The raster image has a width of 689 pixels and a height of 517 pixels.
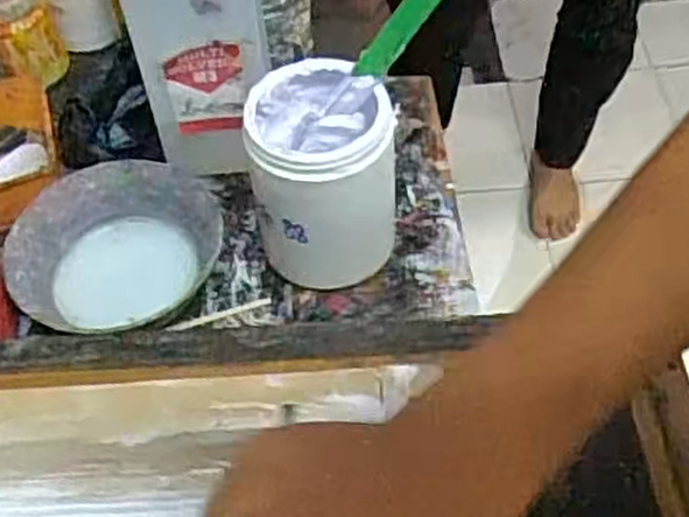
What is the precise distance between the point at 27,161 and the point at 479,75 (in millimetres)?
1302

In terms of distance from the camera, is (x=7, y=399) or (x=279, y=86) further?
(x=279, y=86)

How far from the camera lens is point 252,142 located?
0.59 metres

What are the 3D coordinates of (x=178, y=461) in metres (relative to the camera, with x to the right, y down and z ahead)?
(-0.081, 0.098, 0.434)

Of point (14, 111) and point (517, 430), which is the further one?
point (14, 111)

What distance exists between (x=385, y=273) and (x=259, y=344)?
0.22m

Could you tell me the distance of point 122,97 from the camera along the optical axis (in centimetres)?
75.6

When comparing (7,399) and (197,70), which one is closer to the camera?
(7,399)

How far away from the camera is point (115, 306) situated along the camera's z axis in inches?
27.74

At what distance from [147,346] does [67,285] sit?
0.803 ft

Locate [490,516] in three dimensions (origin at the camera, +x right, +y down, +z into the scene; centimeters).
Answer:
(4.8, 8.5, 30.2)

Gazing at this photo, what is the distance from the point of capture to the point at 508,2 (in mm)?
2136

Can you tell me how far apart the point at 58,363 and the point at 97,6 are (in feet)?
1.59

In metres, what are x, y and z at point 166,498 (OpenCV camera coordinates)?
(-0.085, 0.114, 0.425)

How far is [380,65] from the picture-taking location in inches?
23.87

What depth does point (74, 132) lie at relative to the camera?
2.531ft

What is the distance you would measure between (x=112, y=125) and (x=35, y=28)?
13.5cm

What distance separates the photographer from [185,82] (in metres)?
0.69

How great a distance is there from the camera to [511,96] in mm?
1943

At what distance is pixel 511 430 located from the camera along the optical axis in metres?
0.31

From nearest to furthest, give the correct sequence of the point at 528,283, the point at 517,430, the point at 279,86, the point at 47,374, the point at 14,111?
the point at 517,430, the point at 47,374, the point at 279,86, the point at 14,111, the point at 528,283

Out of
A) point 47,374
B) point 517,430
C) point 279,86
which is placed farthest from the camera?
point 279,86

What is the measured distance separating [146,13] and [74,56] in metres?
0.29
